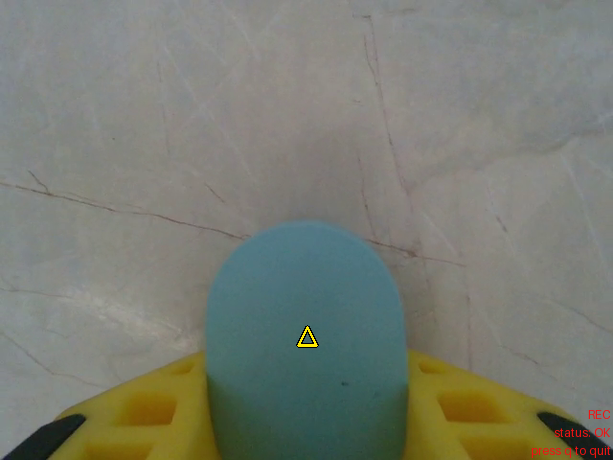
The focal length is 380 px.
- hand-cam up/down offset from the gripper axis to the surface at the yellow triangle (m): up by 0.022
